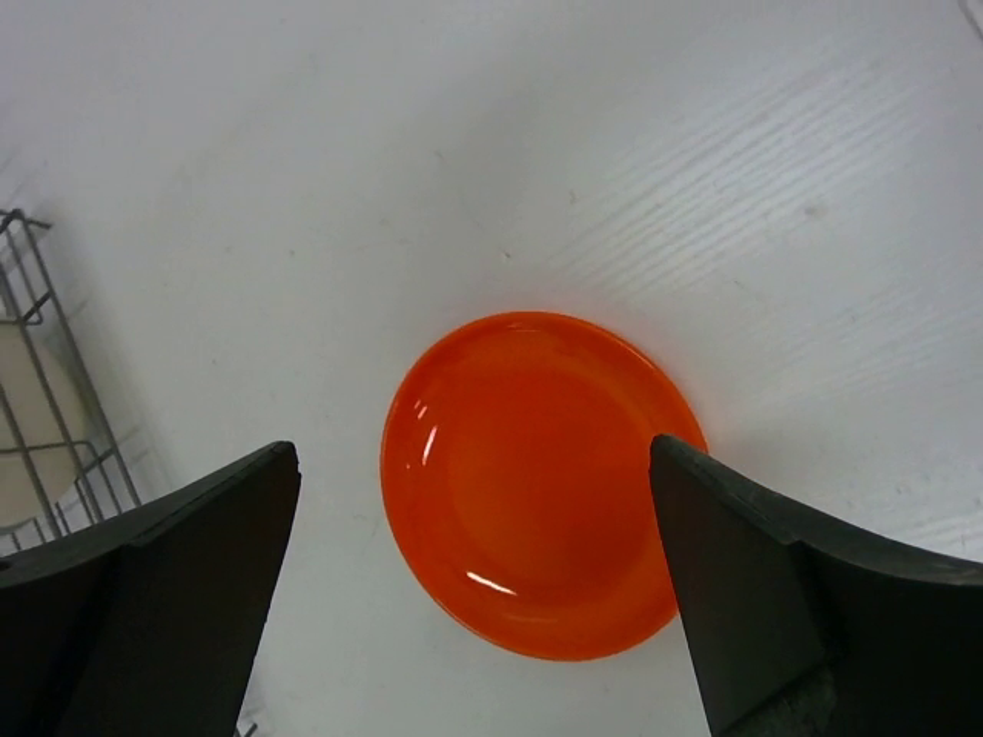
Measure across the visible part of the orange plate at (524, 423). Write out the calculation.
Real size ~ 14.9 cm
Edge pixels: (508, 648), (565, 317)
Size in pixels = sqrt((565 - 508)**2 + (648 - 317)**2) = 336 px
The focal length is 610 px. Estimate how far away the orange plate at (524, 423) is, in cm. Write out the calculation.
Distance = focal length * real size / size in pixels = 610 * 14.9 / 336 = 27.1 cm
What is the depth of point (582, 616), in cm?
26.2
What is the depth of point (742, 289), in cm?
22.7
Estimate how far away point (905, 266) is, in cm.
20.5
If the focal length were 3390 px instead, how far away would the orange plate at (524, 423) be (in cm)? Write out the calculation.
Distance = focal length * real size / size in pixels = 3390 * 14.9 / 336 = 150.3 cm
